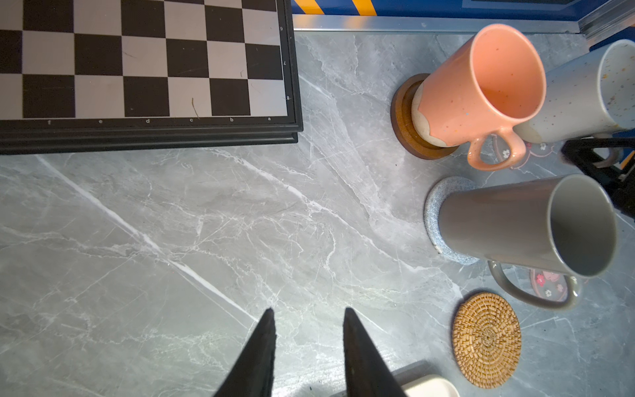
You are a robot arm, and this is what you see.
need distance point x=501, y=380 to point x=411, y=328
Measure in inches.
Best guess: 5.5 in.
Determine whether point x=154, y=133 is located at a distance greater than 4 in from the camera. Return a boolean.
True
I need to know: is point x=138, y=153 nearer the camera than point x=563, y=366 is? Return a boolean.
True
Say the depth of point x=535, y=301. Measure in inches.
8.8 in, roughly.
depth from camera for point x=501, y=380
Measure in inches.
Approximately 11.1 in.
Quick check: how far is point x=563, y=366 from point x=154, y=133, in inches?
Best guess: 22.8 in.
